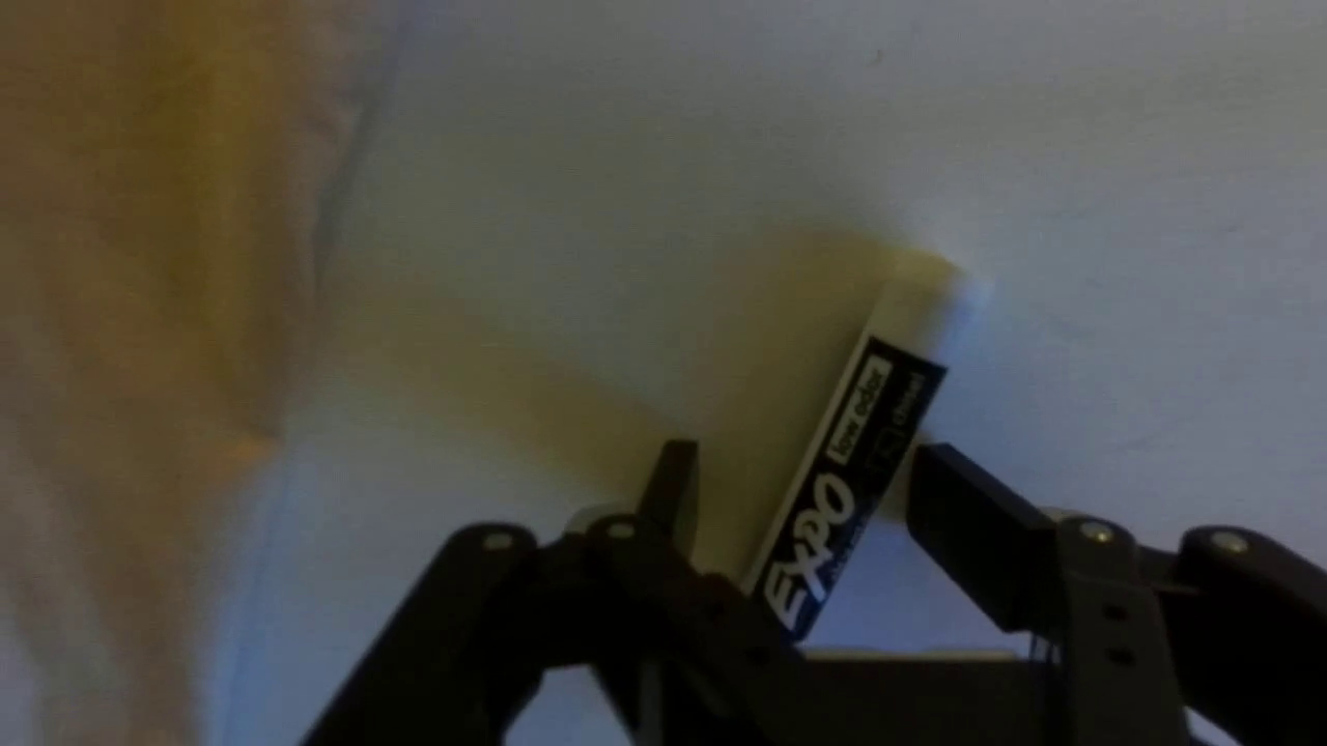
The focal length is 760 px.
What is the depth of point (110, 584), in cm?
17.3
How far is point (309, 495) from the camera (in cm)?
17.0
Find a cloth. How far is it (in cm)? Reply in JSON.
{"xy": [154, 363], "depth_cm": 16.1}
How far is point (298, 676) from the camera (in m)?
0.183
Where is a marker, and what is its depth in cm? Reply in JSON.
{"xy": [855, 446], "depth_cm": 15.1}
